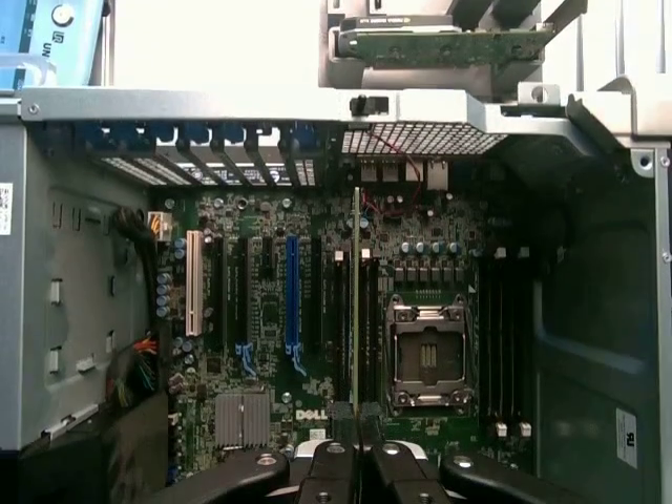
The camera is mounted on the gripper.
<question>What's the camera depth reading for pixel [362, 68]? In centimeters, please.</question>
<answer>34.8cm</answer>
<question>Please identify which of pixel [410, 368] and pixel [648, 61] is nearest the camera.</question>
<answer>Pixel [648, 61]</answer>
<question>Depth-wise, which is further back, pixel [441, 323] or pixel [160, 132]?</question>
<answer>Pixel [441, 323]</answer>
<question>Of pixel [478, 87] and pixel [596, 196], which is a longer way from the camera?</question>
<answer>Pixel [478, 87]</answer>
